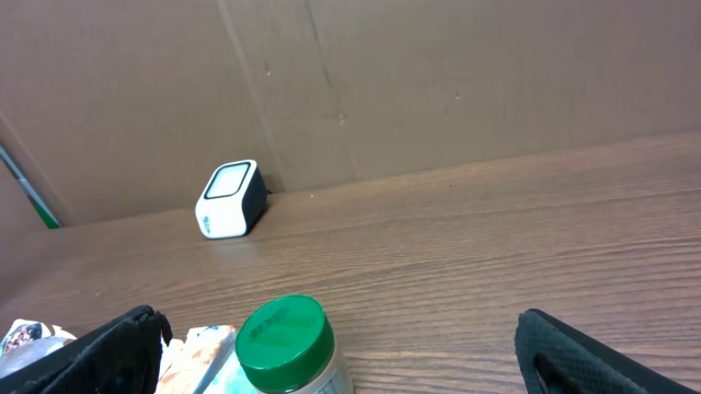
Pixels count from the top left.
**How much farther forward along the approach axis is the green-lidded jar than the fingertips, in metres?**
~0.093 meters

**How far to the side of the end effector does the green-lidded jar lie, in metres?**
0.038 meters to the left

**up or down in the cam view to aim at the green-lidded jar**
down

